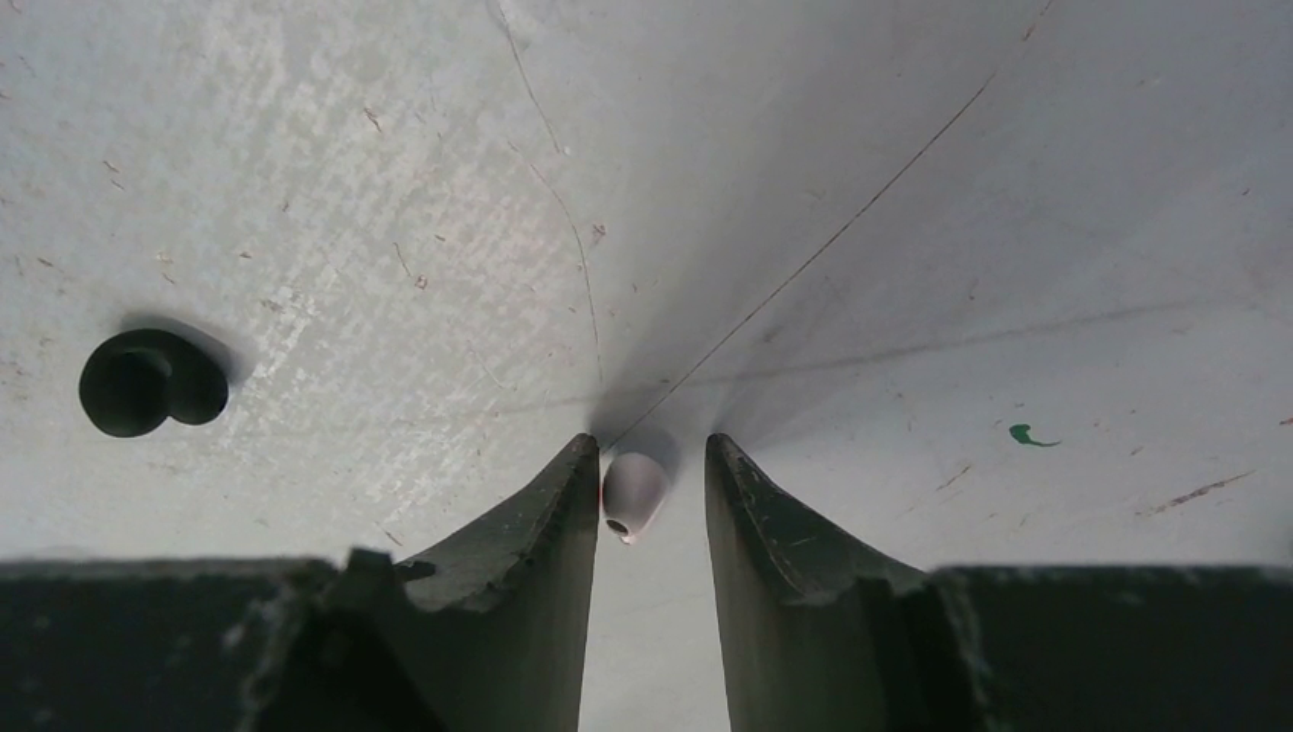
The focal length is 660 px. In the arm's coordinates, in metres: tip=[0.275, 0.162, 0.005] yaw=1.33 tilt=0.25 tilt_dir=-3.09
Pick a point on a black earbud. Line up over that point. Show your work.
Black earbud: at (150, 377)
Going straight down, the gripper lands at: (649, 441)
Error right in the picture ≈ -0.106 m
Error up in the picture ≈ 0.020 m
Picture right, in the arm's axes = (cos(yaw), sin(yaw)) = (cos(1.33), sin(1.33)) = (0.238, 0.971)
Picture up, in the arm's axes = (-sin(yaw), cos(yaw)) = (-0.971, 0.238)
Move = error right × picture right + error up × picture up = -0.106 × (0.238, 0.971) + 0.020 × (-0.971, 0.238) = (-0.045, -0.098) m
Goal = tip + move = (0.275, 0.162) + (-0.045, -0.098) = (0.230, 0.064) m
Length of the move = √((-0.045)² + (-0.098)²) = 0.108 m
Lined up to begin with (within 0.02 m)? 0.108 ≥ 0.02, so no
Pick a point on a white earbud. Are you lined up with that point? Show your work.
White earbud: at (635, 487)
Going straight down, the gripper lands at: (649, 441)
Error right in the picture ≈ -0.002 m
Error up in the picture ≈ -0.007 m
Picture right, in the arm's axes = (cos(yaw), sin(yaw)) = (cos(1.33), sin(1.33)) = (0.238, 0.971)
Picture up, in the arm's axes = (-sin(yaw), cos(yaw)) = (-0.971, 0.238)
Move = error right × picture right + error up × picture up = -0.002 × (0.238, 0.971) + (-0.007) × (-0.971, 0.238) = (0.006, -0.004) m
Goal = tip + move = (0.275, 0.162) + (0.006, -0.004) = (0.281, 0.158) m
Length of the move = √(0.006² + (-0.004)²) = 0.007 m
Lined up (within 0.02 m)? 0.007 < 0.02, so yes
